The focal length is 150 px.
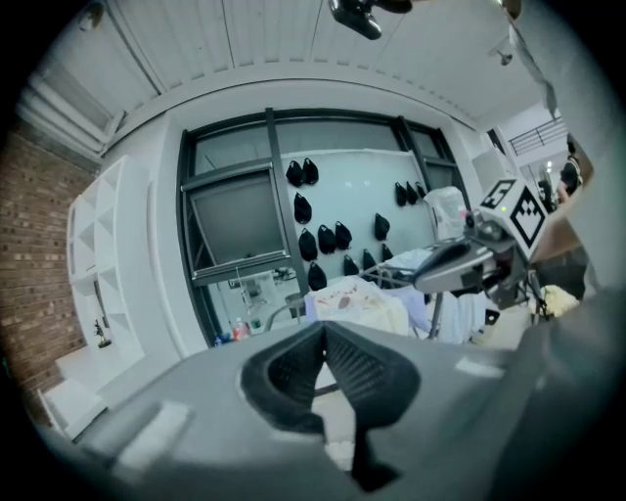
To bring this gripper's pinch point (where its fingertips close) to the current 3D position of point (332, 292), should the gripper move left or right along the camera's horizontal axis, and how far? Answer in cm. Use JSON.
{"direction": "right", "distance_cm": 5.3}

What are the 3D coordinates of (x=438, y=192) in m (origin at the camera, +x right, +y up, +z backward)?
(0.976, 0.454, -0.985)

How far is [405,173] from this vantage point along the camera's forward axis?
4.897 ft

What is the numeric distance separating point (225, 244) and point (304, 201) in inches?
33.74

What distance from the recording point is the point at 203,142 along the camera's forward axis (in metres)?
1.153

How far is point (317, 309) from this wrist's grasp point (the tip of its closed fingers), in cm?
50.0

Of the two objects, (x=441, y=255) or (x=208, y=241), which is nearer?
(x=441, y=255)

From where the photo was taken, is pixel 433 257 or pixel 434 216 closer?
pixel 433 257

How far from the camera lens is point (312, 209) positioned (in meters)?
1.259

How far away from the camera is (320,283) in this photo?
1160mm

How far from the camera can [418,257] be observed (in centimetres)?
79.3

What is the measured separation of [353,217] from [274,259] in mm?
788

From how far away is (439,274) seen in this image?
0.170 metres

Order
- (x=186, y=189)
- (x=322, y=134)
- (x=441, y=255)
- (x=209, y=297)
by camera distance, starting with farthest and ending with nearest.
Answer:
(x=322, y=134), (x=209, y=297), (x=186, y=189), (x=441, y=255)

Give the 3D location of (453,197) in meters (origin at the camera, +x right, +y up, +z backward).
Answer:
(1.039, 0.392, -0.889)

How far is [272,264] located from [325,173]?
0.941 m

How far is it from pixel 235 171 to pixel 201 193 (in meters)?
0.395

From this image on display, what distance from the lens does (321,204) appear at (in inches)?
50.26

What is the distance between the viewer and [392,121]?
5.051 ft

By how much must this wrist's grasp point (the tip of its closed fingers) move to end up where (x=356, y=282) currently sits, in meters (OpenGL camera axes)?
(0.178, -0.125, -0.621)

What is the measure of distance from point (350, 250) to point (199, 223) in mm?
1428

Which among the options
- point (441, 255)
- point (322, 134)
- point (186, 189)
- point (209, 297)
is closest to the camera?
point (441, 255)

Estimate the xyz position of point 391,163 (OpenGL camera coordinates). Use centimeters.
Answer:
(81.6, 95.2, -146.1)

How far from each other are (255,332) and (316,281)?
78.2 centimetres

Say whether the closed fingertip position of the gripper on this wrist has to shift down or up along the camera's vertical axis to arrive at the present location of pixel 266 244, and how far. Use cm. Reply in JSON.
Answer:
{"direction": "up", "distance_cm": 8.3}

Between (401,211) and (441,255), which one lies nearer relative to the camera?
(441,255)

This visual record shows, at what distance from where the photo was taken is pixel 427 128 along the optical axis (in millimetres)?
1670
